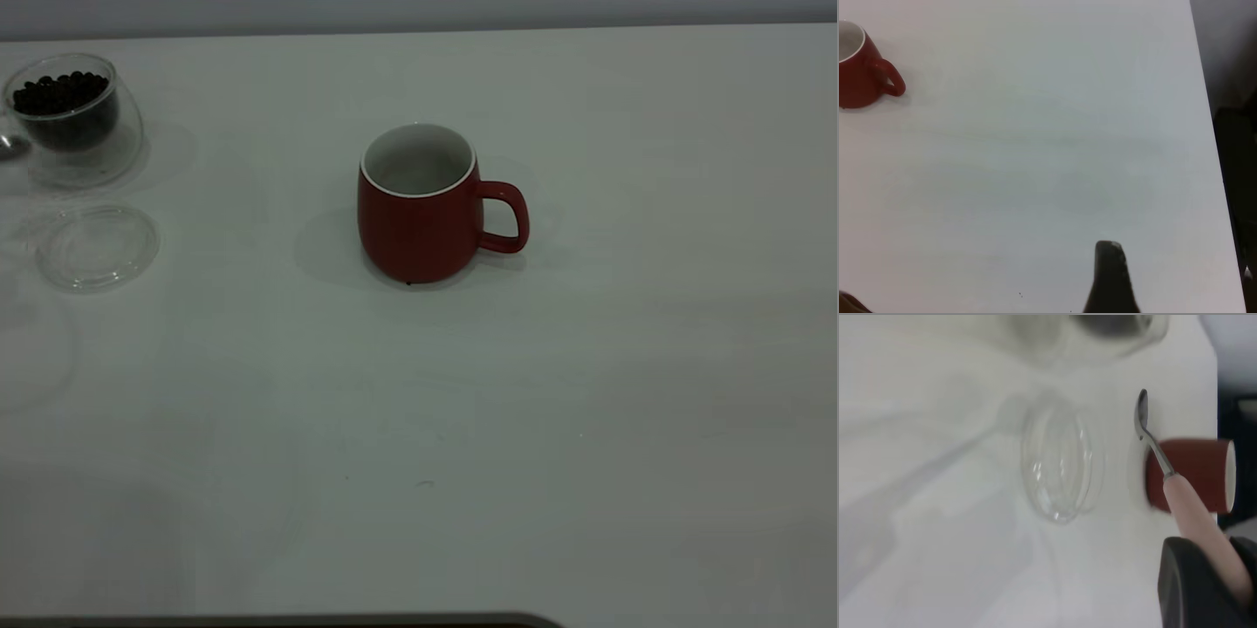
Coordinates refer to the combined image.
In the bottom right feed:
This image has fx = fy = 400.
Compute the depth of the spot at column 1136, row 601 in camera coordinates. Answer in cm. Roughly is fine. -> 45
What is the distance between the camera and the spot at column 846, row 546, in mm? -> 161
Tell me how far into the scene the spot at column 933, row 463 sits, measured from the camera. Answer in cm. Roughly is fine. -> 20
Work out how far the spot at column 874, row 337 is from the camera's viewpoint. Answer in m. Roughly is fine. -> 0.17
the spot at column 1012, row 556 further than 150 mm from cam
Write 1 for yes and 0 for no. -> 1
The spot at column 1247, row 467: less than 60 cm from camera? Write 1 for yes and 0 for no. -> 0
